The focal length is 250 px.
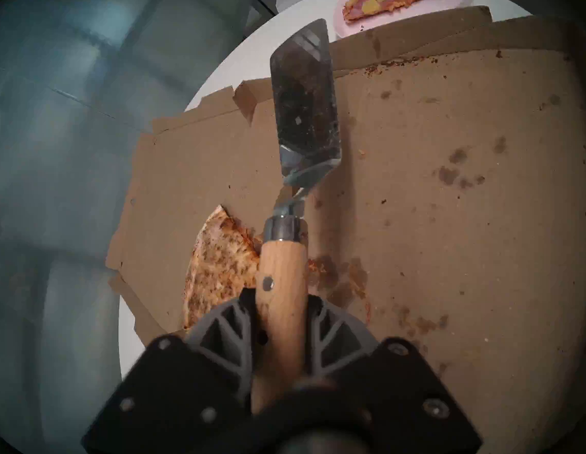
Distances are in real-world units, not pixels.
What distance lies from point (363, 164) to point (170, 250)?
1.237 feet

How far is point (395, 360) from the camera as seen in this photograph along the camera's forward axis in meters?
0.072

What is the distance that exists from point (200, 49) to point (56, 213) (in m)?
0.924

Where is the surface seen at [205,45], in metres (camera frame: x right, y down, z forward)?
(-0.403, -0.851, 1.053)

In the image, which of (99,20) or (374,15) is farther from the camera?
(99,20)

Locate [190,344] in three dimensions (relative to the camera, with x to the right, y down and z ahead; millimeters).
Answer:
(-34, 40, 79)

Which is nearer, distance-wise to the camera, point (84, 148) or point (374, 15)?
point (374, 15)

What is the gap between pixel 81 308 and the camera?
58.8 cm

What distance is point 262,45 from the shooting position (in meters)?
0.443

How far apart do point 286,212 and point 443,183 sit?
131 mm

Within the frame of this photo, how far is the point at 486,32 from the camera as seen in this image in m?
0.168

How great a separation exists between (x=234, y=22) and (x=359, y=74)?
1.423 m

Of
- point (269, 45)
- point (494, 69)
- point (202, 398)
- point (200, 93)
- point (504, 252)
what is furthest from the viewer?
point (200, 93)

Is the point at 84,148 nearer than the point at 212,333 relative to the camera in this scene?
No

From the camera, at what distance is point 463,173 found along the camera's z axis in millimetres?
176

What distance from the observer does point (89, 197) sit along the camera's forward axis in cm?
64.3

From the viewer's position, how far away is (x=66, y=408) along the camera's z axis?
0.485m

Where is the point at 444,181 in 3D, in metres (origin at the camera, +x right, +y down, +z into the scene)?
(0.116, -0.035, 0.184)

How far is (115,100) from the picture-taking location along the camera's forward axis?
720 millimetres

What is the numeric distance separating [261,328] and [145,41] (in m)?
1.176

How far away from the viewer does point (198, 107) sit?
485 mm

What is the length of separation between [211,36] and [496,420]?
1.520 meters

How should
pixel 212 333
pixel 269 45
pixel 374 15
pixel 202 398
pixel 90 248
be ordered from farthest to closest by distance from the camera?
pixel 90 248
pixel 269 45
pixel 374 15
pixel 212 333
pixel 202 398
